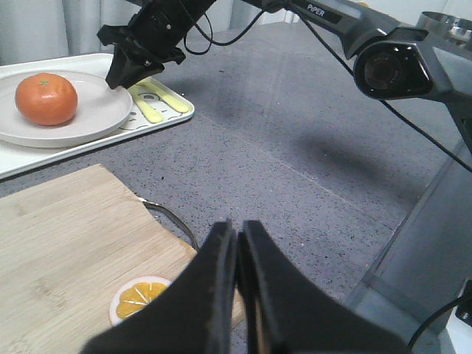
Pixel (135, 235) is 0.016 m above the counter.
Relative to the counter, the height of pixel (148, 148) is 0.000 m.
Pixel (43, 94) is 0.055 m above the counter.
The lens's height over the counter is 0.286 m.
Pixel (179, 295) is 0.219 m above the counter.
